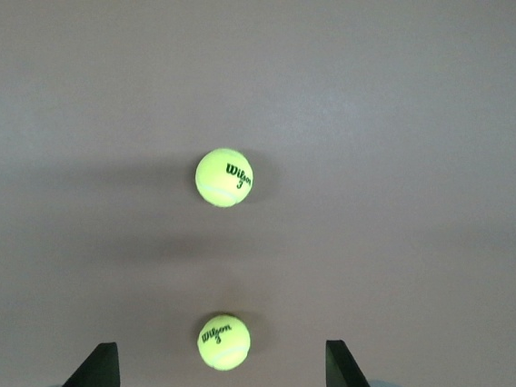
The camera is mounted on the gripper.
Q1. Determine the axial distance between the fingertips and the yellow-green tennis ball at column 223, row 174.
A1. 23.7 cm

